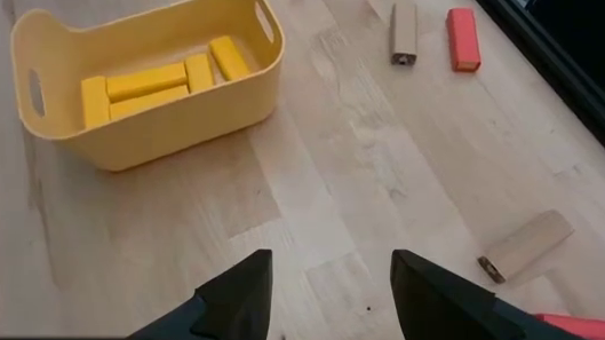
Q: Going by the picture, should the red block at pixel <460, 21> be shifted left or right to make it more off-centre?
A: right
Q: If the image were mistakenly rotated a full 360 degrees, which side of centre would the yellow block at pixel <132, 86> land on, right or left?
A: left
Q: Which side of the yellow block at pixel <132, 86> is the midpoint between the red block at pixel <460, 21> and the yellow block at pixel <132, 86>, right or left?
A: right
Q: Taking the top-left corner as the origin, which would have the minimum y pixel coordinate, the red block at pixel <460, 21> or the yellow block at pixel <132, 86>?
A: the red block
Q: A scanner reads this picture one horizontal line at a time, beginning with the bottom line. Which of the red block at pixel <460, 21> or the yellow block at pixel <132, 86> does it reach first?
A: the yellow block
